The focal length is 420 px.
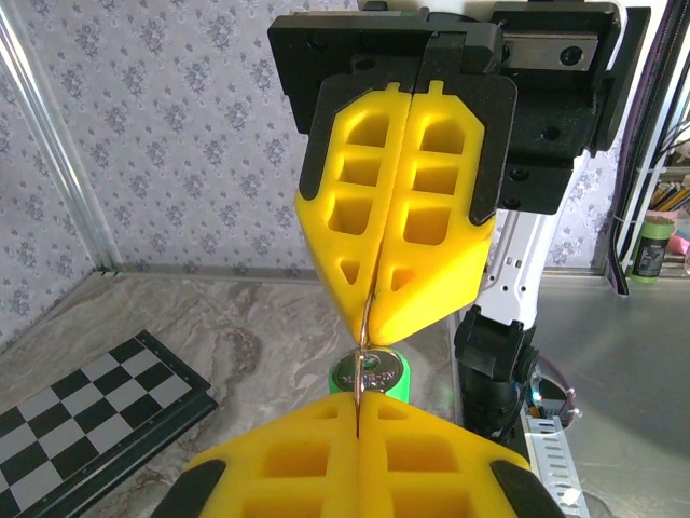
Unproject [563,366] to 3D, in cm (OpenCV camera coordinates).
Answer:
(30.3, 15.1, 59.6)

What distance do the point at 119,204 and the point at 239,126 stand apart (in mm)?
332

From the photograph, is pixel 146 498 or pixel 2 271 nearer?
pixel 146 498

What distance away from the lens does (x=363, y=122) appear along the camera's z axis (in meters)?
0.116

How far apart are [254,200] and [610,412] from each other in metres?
0.664

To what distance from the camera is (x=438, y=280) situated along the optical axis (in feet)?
0.326

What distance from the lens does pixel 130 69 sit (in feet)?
2.339

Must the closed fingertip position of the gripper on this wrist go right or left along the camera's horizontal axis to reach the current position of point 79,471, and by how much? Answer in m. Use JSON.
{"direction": "left", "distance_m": 0.300}

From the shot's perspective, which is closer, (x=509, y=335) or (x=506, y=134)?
(x=506, y=134)

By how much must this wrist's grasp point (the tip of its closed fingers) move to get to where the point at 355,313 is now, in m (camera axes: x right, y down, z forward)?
(0.000, -0.022, 0.007)

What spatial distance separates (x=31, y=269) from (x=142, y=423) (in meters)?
0.460

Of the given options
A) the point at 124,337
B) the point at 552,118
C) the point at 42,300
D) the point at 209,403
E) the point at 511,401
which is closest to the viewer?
the point at 552,118

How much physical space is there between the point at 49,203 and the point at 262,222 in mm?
406

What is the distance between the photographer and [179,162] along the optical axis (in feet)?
2.609

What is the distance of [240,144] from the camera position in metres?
0.759

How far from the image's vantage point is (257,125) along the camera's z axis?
736mm

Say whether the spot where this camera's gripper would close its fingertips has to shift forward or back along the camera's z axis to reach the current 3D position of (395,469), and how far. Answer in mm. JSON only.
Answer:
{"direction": "back", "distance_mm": 22}

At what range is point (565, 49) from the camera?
123 millimetres

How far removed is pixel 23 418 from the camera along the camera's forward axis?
523 millimetres

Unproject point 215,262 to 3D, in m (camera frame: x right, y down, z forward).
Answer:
(-0.292, 0.007, 0.915)

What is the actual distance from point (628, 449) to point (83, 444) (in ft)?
2.079

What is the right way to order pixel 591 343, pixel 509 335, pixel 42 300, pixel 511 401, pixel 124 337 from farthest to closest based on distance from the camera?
pixel 42 300 → pixel 124 337 → pixel 591 343 → pixel 511 401 → pixel 509 335

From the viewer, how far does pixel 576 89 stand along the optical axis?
131 mm

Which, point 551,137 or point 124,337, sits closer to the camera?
point 551,137

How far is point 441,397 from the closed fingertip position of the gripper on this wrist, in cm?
50.8

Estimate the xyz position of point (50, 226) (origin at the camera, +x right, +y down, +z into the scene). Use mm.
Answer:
(-578, -65, 806)

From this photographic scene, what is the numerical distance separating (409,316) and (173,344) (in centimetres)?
66.2
